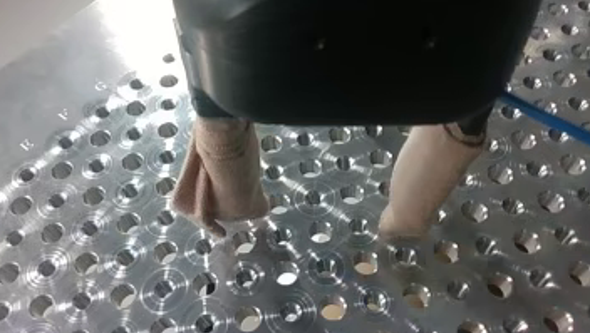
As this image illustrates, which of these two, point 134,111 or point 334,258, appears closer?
point 334,258

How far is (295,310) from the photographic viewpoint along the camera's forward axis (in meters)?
0.171

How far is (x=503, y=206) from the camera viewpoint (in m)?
0.187

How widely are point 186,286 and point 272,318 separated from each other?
0.106 feet

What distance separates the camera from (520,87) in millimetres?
218

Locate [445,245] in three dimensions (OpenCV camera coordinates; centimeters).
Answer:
(5.3, 2.8, 18.0)

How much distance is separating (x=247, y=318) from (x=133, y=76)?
12.7cm

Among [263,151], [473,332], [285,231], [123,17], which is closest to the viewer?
[473,332]

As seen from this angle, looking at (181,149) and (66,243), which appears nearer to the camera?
(66,243)

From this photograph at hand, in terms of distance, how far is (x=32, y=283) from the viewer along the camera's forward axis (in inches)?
7.15

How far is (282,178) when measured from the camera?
0.200 metres

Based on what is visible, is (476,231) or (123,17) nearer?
(476,231)

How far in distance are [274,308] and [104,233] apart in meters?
0.071

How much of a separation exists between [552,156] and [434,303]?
3.07 inches

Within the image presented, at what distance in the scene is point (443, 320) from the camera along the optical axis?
16.6 cm

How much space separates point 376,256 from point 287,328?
4.0 centimetres

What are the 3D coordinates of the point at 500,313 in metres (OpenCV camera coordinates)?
(0.067, 0.048, 0.166)

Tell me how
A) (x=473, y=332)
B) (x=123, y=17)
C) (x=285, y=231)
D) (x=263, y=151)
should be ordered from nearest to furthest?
(x=473, y=332) < (x=285, y=231) < (x=263, y=151) < (x=123, y=17)

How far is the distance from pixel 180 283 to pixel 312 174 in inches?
2.53

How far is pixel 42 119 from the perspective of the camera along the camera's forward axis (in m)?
0.223

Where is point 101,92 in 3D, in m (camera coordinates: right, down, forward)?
(-0.087, -0.033, 0.230)

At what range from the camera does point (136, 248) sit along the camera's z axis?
0.187m

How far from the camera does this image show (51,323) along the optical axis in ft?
0.569
